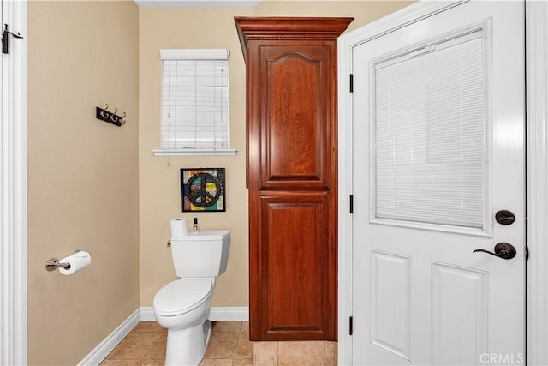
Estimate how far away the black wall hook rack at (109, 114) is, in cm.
195.9
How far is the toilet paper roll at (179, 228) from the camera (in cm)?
214.5
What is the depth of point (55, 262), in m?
1.428
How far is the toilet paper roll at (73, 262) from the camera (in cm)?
146.7
